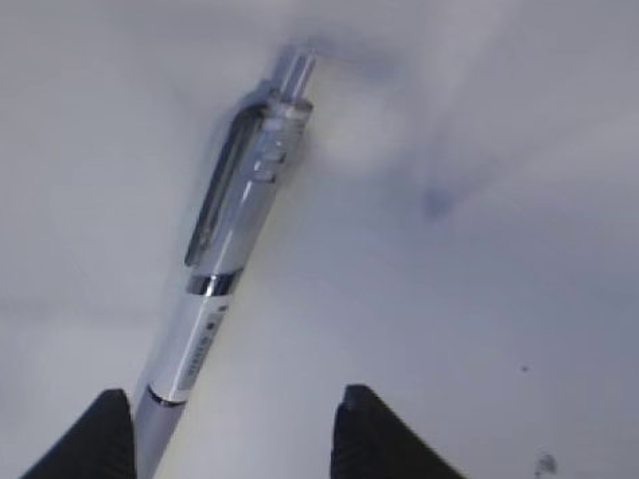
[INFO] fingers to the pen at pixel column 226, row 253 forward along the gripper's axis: 4.6 cm
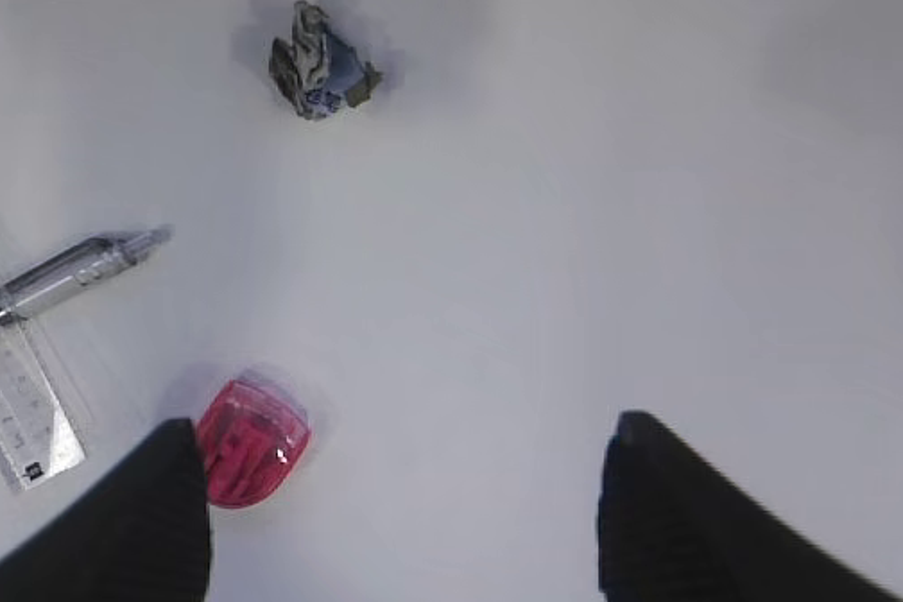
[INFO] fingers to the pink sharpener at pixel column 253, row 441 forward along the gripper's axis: 15.8 cm
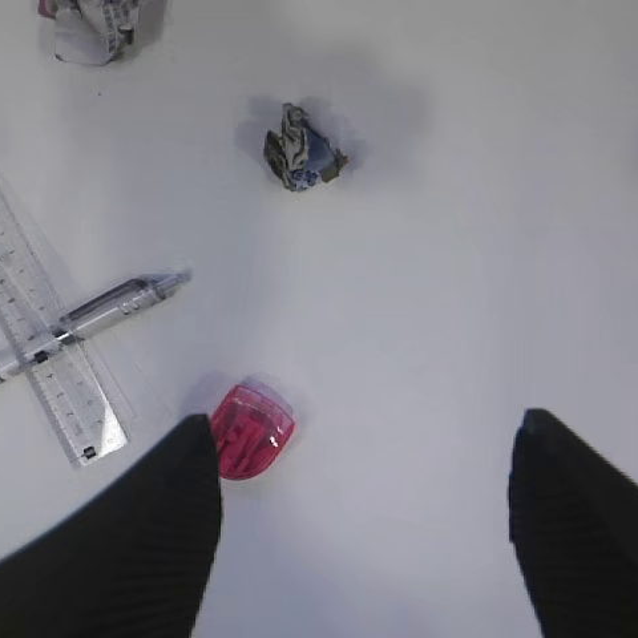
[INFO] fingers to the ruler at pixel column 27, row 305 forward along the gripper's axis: 18.7 cm
